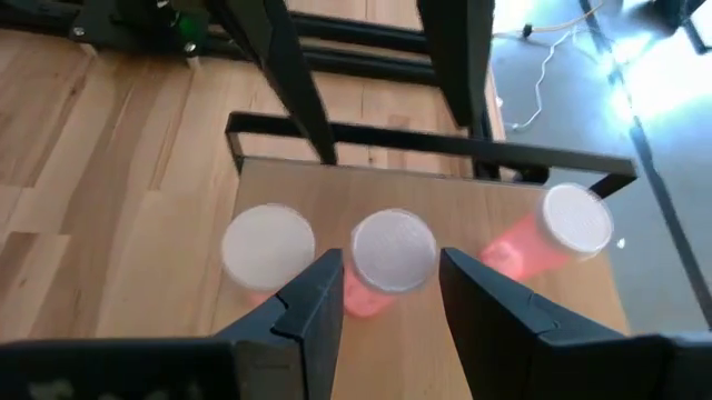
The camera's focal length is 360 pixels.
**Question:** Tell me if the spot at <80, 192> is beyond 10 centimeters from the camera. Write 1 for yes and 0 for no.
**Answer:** 1

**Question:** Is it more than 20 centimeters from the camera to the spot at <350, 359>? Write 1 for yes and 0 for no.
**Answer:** 0

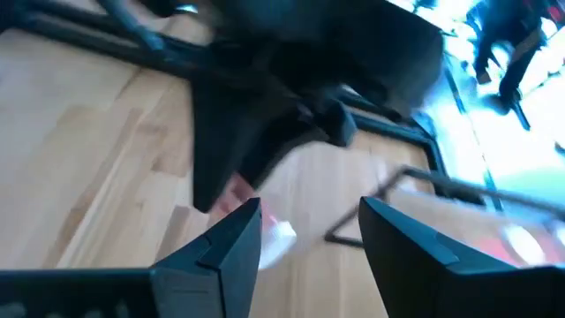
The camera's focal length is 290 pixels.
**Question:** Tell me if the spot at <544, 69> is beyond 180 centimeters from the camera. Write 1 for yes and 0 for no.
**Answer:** 1

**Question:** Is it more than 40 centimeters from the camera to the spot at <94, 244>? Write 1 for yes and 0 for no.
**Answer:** 0

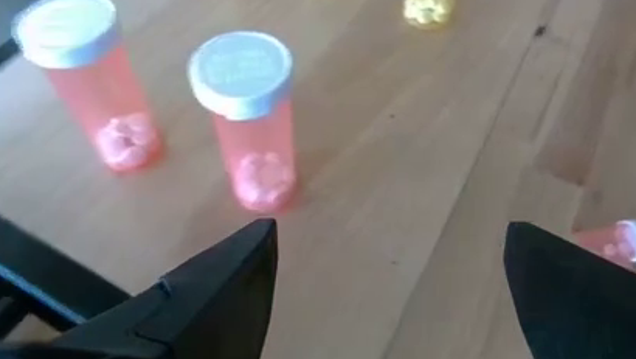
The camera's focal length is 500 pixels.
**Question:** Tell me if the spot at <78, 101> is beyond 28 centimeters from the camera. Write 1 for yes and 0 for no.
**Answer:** 0

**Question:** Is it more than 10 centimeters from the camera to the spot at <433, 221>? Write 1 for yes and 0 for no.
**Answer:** 1

